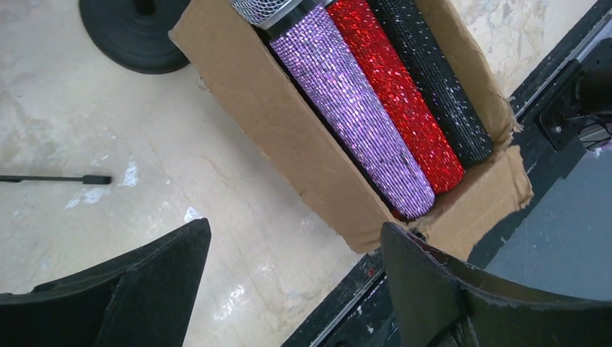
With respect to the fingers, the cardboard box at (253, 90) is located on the left.
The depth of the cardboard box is 22.3 centimeters.
